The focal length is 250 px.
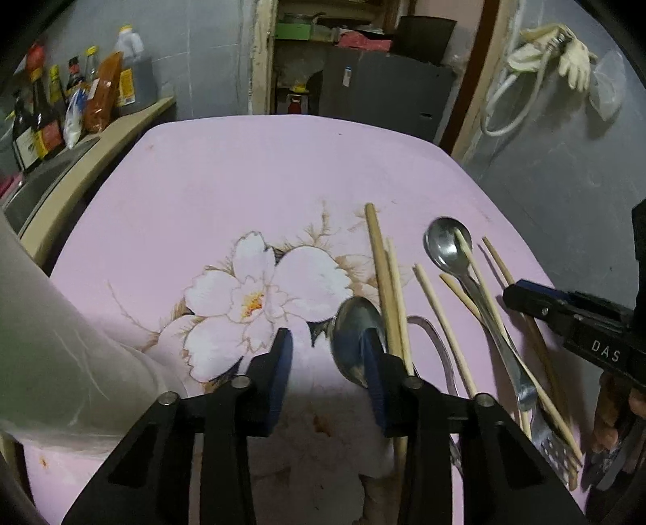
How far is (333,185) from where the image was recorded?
0.682 feet

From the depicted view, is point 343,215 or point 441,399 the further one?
point 343,215

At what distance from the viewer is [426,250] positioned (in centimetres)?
17.9

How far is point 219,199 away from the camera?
0.589 ft

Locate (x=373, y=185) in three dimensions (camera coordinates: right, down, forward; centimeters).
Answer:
(4.6, -8.2, 21.9)

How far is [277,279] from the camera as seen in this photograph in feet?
0.470

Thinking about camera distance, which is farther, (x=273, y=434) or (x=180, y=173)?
(x=180, y=173)

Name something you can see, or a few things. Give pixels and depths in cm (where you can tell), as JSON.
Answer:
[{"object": "pink flowered tablecloth", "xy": [250, 170], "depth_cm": 20.7}, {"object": "white utensil holder", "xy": [49, 343]}]

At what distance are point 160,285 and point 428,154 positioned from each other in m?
0.347

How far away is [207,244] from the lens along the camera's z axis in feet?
0.504

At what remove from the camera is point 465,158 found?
2.438ft

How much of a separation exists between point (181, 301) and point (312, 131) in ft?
0.808

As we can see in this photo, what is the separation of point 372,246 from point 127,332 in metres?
0.171

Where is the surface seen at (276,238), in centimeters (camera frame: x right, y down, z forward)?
(-3.2, -2.2, 16.2)

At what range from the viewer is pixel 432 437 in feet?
0.169

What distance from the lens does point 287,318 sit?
0.130 meters

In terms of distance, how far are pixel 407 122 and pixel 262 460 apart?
126.3cm

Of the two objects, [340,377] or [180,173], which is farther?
[180,173]
